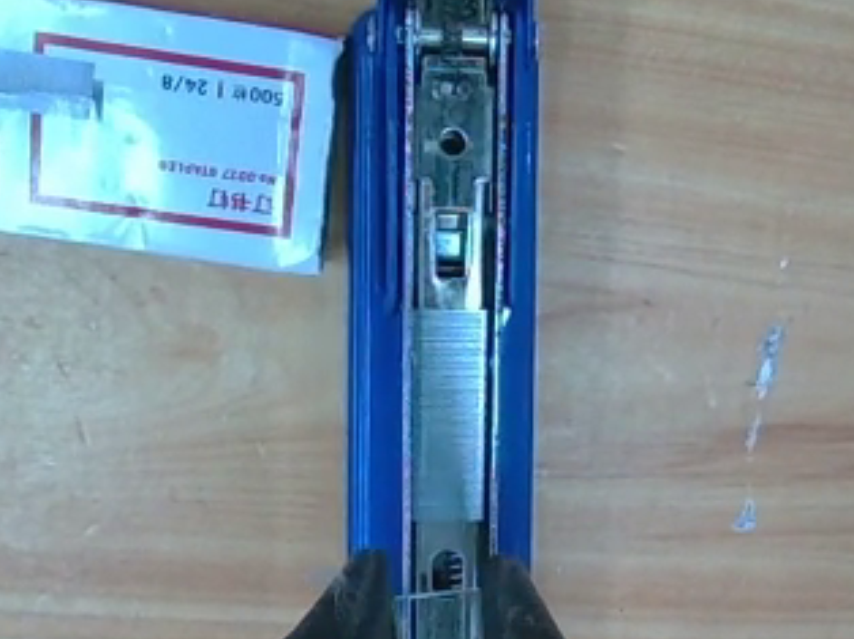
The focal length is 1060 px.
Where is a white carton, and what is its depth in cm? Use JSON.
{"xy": [63, 115], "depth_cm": 16.9}
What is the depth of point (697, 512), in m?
0.213
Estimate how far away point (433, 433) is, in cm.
16.9
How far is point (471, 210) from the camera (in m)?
0.164
